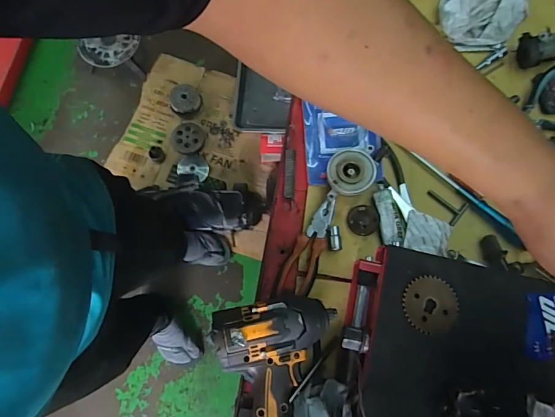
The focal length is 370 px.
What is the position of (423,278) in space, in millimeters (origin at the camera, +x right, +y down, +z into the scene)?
(170, 81, 436)

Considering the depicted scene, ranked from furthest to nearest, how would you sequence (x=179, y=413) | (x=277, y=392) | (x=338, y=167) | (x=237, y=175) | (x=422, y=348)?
(x=237, y=175), (x=179, y=413), (x=338, y=167), (x=277, y=392), (x=422, y=348)

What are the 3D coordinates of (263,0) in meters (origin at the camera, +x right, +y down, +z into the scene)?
(-0.007, -0.102, 0.184)

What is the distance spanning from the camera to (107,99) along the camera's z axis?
144.4 cm

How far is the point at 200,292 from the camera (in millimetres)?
1257

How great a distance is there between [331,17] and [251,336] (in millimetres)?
395

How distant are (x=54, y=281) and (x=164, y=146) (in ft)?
3.86

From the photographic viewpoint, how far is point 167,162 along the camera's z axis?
1.36 metres

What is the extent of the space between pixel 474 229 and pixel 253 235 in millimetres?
795

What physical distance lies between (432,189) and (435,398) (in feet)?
1.14

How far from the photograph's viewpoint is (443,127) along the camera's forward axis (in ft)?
0.74

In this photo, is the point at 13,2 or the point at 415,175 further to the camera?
the point at 415,175

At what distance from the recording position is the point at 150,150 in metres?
1.33

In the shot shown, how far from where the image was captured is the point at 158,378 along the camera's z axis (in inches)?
46.13

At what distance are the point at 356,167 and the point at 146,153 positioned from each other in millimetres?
990

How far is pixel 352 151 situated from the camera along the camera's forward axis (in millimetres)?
604

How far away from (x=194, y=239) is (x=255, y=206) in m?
0.24

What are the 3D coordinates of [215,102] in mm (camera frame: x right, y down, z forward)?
(-239, -412, 1450)

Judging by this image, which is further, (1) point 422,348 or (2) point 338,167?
(2) point 338,167

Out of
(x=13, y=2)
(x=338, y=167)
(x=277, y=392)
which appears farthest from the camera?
(x=338, y=167)

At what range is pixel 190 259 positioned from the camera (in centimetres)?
123.4

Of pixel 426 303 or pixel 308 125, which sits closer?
pixel 426 303

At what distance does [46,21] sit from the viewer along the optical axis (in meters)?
0.18
